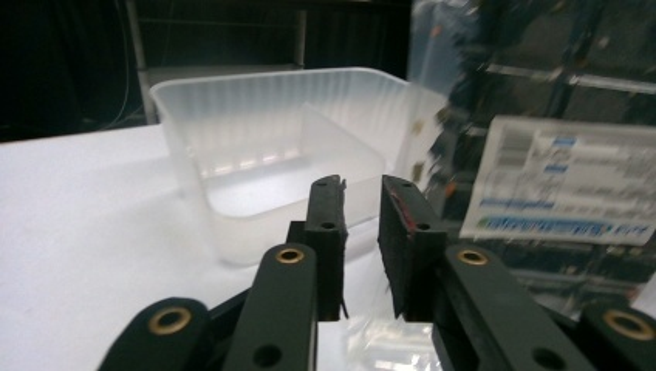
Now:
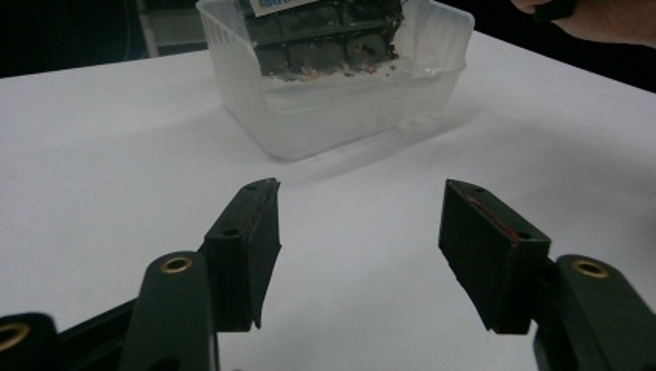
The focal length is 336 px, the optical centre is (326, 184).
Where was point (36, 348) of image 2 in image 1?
on the gripper
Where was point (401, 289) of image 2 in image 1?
out of view
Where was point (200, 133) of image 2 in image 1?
[144, 225]
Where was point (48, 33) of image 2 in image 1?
[46, 87]
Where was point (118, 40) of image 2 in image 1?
[116, 94]
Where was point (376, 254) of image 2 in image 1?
out of view
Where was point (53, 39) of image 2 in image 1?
[50, 93]
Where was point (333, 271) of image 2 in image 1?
out of view
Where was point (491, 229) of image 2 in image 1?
on the gripper
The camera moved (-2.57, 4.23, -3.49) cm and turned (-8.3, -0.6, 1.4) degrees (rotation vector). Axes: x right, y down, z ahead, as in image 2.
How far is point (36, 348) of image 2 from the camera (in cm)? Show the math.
In image 1: it moves with the camera, so can't triangulate
Estimated depth ≈ 5.1 cm
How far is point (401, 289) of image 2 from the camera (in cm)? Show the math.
In image 1: out of view, so can't triangulate
Estimated depth ≈ 19.6 cm
